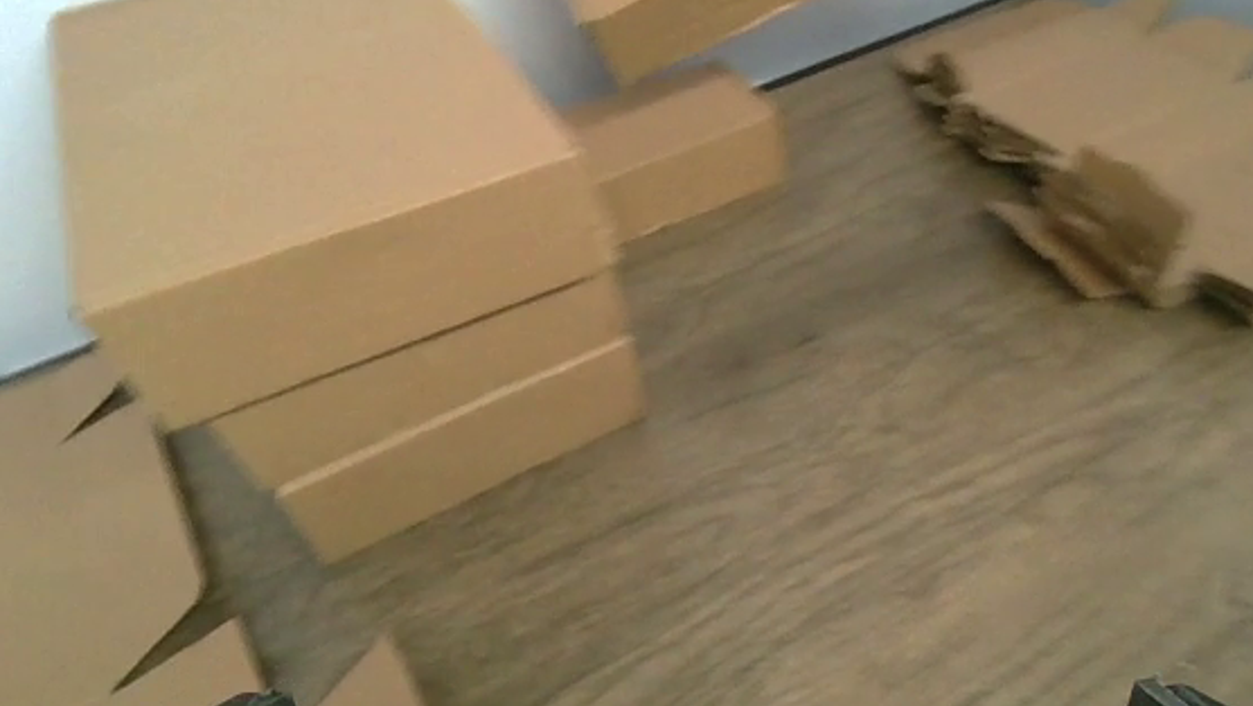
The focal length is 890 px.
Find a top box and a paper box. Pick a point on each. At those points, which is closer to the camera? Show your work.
Top box: pixel (321, 177), depth ≈ 33.3 cm
Paper box: pixel (296, 434), depth ≈ 37.6 cm
Comparison: 33.3 < 37.6
Answer: top box
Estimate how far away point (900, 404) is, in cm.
49.1
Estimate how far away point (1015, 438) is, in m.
0.473
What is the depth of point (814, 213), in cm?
60.5
